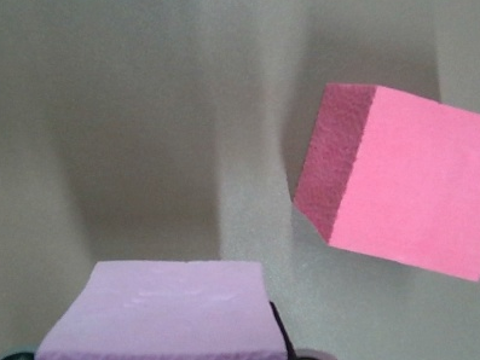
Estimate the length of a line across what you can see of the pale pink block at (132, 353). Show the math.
Physical size ≈ 5.8 cm
Endpoints: (36, 353), (285, 353)
Apparent size = 285 − 36 = 249 px
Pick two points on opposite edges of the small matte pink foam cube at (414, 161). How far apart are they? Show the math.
Physical size ≈ 5.8 cm
Endpoints: (388, 258), (432, 100)
Apparent size = √((432 − 388)² + (258 − 100)²) = 164 px
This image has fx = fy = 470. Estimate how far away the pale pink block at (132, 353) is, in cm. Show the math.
Distance from the camera = focal length × physical size ÷ apparent size = 470 × 5.8 ÷ 249 = 10.9 cm
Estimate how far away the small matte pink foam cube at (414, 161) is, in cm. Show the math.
Distance from the camera = focal length × physical size ÷ apparent size = 470 × 5.8 ÷ 164 = 16.6 cm
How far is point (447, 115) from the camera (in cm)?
15.9
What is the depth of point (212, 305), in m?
0.131
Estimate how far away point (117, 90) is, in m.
0.214
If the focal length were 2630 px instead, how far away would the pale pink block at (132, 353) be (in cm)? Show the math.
Distance from the camera = focal length × physical size ÷ apparent size = 2630 × 5.8 ÷ 249 = 61.3 cm
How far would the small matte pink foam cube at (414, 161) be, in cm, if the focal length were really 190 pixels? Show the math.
Distance from the camera = focal length × physical size ÷ apparent size = 190 × 5.8 ÷ 164 = 6.7 cm
